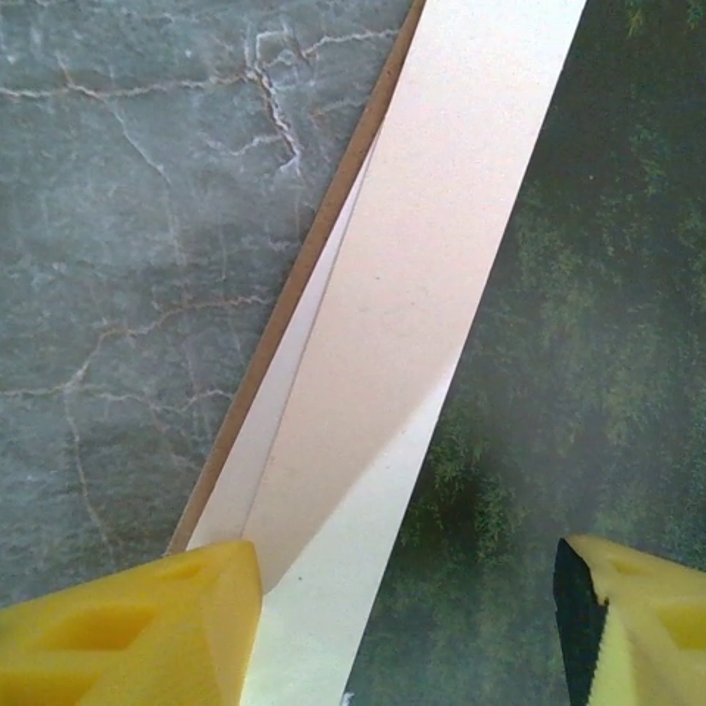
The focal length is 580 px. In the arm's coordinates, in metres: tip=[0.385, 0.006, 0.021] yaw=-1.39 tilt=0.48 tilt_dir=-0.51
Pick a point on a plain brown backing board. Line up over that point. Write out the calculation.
Plain brown backing board: pixel (359, 146)
Going straight down, the gripper lands at: (399, 553)
Gap right in the picture ≈ -0.005 m
Gap up in the picture ≈ 0.068 m
Picture right, in the arm's axes = (cos(yaw), sin(yaw)) = (cos(-1.39), sin(-1.39)) = (0.180, -0.984)
Picture up, in the arm's axes = (-sin(yaw), cos(yaw)) = (0.984, 0.180)
Move = gap right × picture right + gap up × picture up = -0.005 × (0.180, -0.984) + 0.068 × (0.984, 0.180) = (0.066, 0.017) m
New position = tip + move = (0.385, 0.006) + (0.066, 0.017) = (0.451, 0.023) m
Length of the move = √(0.066² + 0.017²) = 0.068 m
Lined up before moving (within 0.02 m)? 0.068 ≥ 0.02, so no
